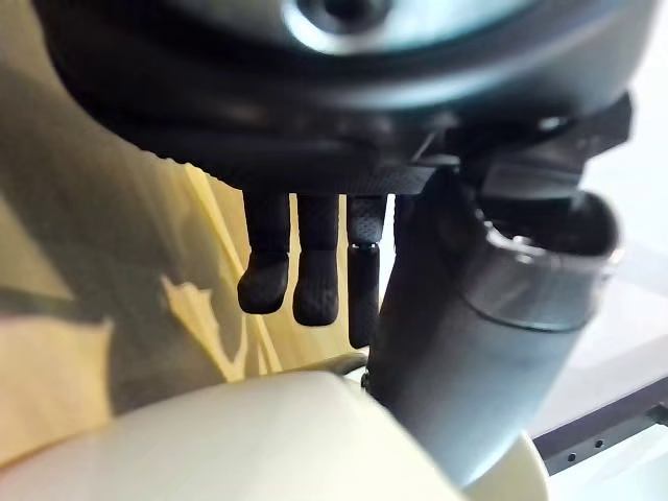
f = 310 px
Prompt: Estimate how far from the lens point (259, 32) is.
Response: About 0.037 meters.

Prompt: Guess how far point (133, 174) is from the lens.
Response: About 0.112 meters.

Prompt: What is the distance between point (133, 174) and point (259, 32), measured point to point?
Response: About 0.100 meters.

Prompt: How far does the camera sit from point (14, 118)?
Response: About 0.073 meters.

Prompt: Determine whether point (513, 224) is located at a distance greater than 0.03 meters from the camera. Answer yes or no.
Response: Yes.

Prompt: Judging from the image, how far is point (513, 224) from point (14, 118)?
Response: About 0.113 meters.

